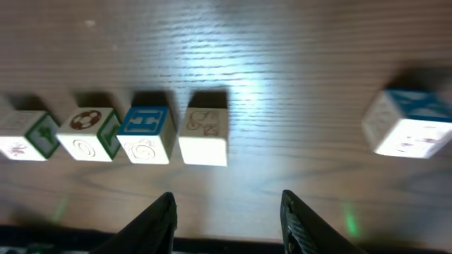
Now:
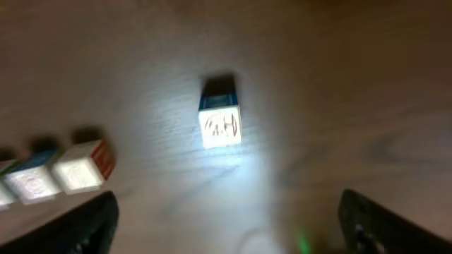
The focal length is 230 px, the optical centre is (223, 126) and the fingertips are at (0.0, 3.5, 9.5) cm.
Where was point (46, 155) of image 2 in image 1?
[155, 117]
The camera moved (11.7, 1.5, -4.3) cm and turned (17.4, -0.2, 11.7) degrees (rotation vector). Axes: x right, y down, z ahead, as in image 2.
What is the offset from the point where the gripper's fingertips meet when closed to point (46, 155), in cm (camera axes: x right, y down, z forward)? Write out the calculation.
Same point in image 1: (155, 117)
Lens distortion: small
With the camera's turn undone = (155, 117) rotated by (-17.4, 0.2, -11.7) degrees = (160, 203)
Disparity in x = 160 - 46 = 114 px
Pixels from centre = 160 - 223 = -63 px
Depth = (focal length * move right - pixels from centre * move ahead) / disparity = (230 * 11.7 - (-63) * (-4.3)) / 114 = (2691 - 270.9) / 114 = 2420.1 / 114 = 21.2 cm
Right of the camera ~ -16.5 cm
Down from the camera ~ 2.8 cm
Offset = (right, down, depth) - fingertips = (-16.5, 2.8, 21.2) - (0.0, 3.5, 9.5) = (-16.5, -0.7, 11.7) cm
Between the fingers? no
